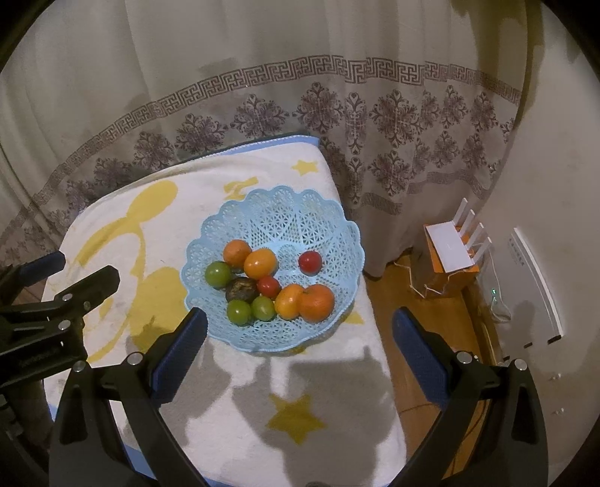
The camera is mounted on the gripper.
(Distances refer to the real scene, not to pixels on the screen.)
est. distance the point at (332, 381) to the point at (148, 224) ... 43 centimeters
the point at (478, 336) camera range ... 75 centimeters
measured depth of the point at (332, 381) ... 21 centimeters
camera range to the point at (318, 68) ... 41 centimeters
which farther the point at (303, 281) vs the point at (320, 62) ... the point at (320, 62)
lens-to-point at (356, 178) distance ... 54 centimeters
